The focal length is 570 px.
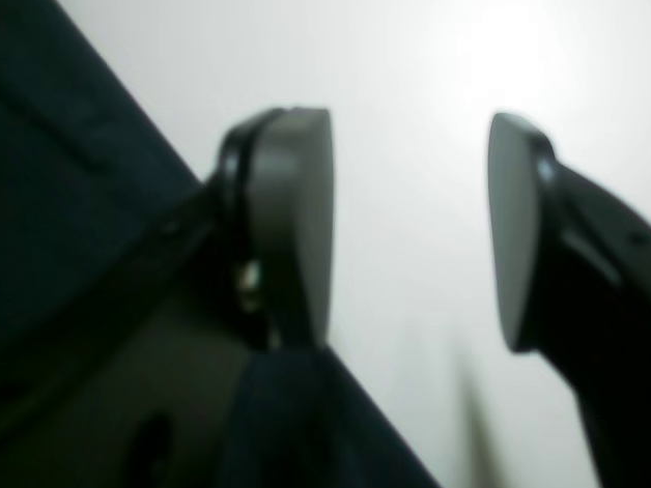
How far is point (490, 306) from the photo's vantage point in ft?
0.56

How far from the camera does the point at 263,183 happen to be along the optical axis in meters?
0.09

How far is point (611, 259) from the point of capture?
0.235ft

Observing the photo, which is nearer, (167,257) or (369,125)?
(167,257)

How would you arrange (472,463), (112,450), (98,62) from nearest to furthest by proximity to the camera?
1. (112,450)
2. (472,463)
3. (98,62)

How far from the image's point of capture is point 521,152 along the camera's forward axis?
0.298 ft

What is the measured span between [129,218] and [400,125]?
0.10m

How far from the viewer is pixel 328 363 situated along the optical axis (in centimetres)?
17.7

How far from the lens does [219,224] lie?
0.09 meters

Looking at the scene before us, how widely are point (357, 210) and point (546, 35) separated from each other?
8.8cm

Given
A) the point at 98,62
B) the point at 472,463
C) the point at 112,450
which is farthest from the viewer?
the point at 98,62

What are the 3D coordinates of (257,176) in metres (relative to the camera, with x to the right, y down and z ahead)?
(-0.010, -0.010, 0.087)

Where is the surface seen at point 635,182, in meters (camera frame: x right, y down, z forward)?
(0.098, -0.019, 0.166)

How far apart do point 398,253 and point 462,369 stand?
0.04 m

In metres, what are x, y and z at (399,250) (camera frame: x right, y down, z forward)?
(0.024, 0.002, 0.181)

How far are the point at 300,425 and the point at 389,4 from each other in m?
0.14

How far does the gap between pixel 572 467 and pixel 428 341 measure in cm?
5.4

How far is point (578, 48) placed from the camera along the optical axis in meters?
0.18

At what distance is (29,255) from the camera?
207 mm

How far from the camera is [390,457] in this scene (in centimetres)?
16.7

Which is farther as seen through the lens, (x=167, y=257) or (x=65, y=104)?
(x=65, y=104)
